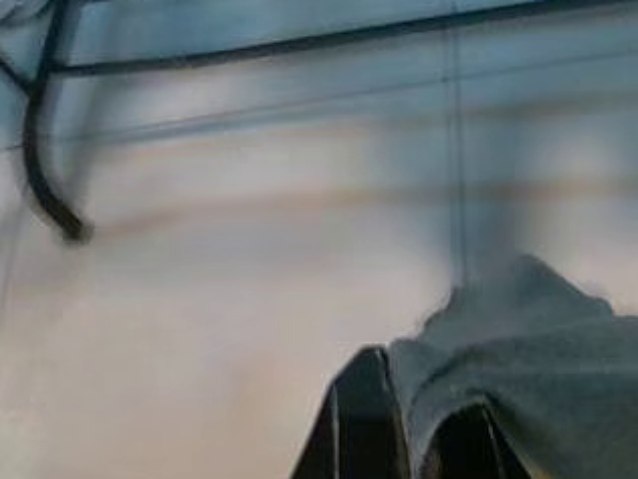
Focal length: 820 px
Does the surface at 124,471 appear deeper in the image than the surface at 259,85? Return a boolean.

False

What depth does the camera see the surface at 5,207 at? No need to be exact.

Approx. 98cm

Tell me how far it is between the surface at 449,203 and the surface at 124,471. No need to be exact.

Approx. 43cm

Estimate the distance between the camera and the surface at 334,142. No need to be exact.

Approx. 90cm

Find the depth of the surface at 45,65. No need to be exact.

Approx. 92cm

Distance from the surface at 5,207 to the surface at 45,65? No need to be exact.

Approx. 18cm

I'd like the distance from the camera to the surface at 231,223. No need to be exact.

Approx. 88cm

What's the camera depth reading for the surface at 449,203? No need to be exact.

Approx. 84cm

